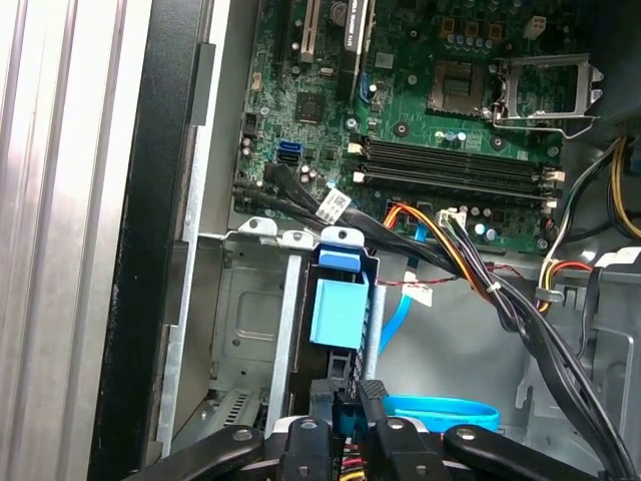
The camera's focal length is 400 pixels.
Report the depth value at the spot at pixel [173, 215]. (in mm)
145

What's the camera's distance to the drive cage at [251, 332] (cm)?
31.4

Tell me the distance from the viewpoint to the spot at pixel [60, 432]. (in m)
0.315

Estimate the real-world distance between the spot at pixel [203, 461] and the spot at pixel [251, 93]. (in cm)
26.7

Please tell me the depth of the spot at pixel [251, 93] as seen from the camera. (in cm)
30.1

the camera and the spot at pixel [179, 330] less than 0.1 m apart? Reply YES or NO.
NO

